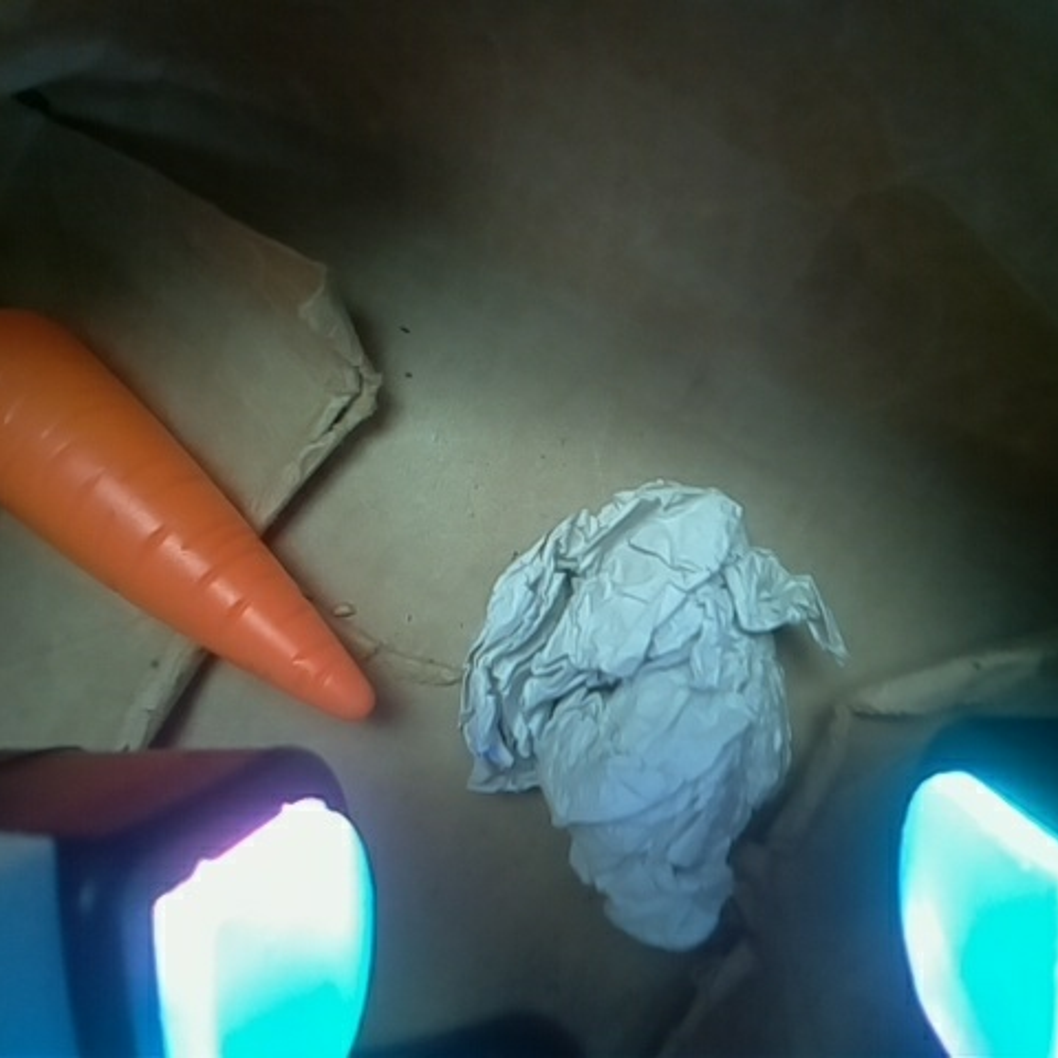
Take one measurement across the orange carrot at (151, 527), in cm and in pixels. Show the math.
True size: about 2.4 cm
Edges: (100, 579), (204, 475)
Size in pixels = sqrt((204 - 100)^2 + (579 - 475)^2) = 147 px
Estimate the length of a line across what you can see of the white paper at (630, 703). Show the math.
True size: about 4.7 cm
Edges: (570, 829), (729, 499)
Size in pixels = sqrt((729 - 570)^2 + (829 - 499)^2) = 366 px
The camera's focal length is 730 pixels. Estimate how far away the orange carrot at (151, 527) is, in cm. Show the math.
Distance from the camera = focal length * true size / size in pixels = 730 * 2.4 / 147 = 11.9 cm
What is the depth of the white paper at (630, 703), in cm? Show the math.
Distance from the camera = focal length * true size / size in pixels = 730 * 4.7 / 366 = 9.4 cm
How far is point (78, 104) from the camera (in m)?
0.129
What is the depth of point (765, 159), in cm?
10.0
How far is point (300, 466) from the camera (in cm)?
12.7
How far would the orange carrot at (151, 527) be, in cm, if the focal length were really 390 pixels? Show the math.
Distance from the camera = focal length * true size / size in pixels = 390 * 2.4 / 147 = 6.4 cm
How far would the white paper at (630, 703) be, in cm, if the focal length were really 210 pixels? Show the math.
Distance from the camera = focal length * true size / size in pixels = 210 * 4.7 / 366 = 2.7 cm
